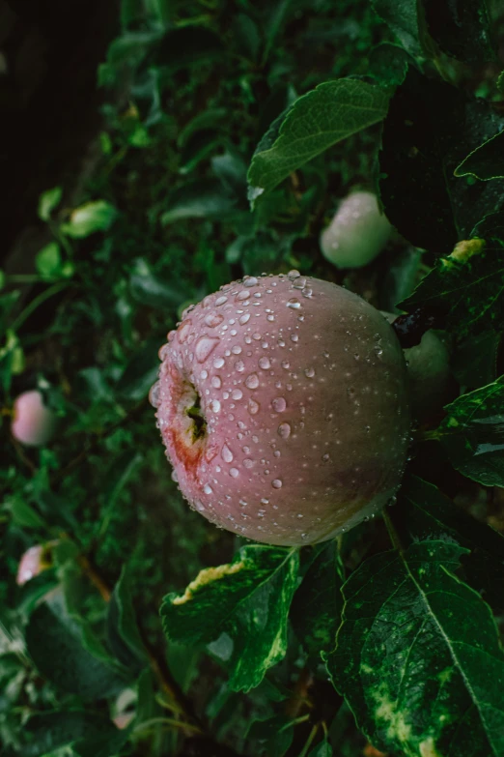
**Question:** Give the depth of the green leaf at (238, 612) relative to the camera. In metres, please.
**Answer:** 0.241 metres

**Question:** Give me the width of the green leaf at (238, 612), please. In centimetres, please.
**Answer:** 3.6 centimetres

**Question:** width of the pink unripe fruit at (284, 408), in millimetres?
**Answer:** 68 millimetres

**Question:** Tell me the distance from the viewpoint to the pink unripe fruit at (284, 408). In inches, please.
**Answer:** 8.0 inches

